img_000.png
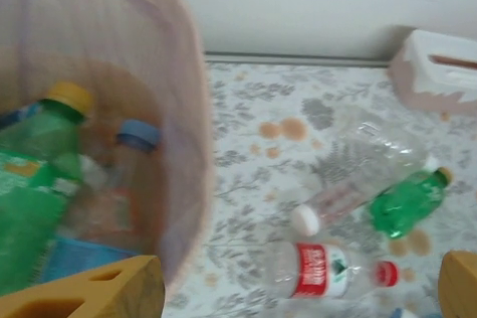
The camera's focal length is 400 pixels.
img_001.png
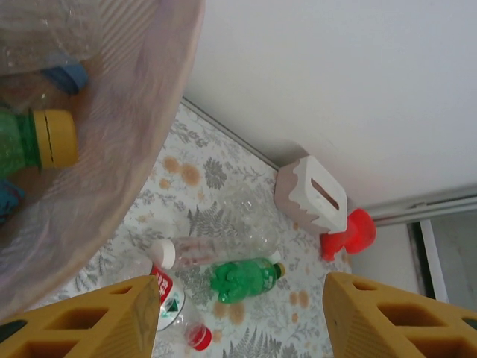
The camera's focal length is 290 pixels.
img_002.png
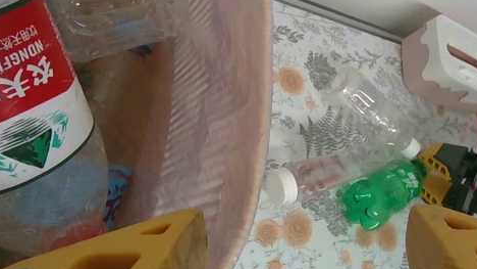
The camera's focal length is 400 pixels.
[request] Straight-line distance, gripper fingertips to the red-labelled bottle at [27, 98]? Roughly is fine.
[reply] Around 0.12 m.
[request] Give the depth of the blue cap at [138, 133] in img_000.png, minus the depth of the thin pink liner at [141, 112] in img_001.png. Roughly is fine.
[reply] 0.19 m.
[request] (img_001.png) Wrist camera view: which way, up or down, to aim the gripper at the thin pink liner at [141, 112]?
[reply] Up.
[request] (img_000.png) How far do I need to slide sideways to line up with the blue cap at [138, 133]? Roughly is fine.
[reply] Left 0.13 m.
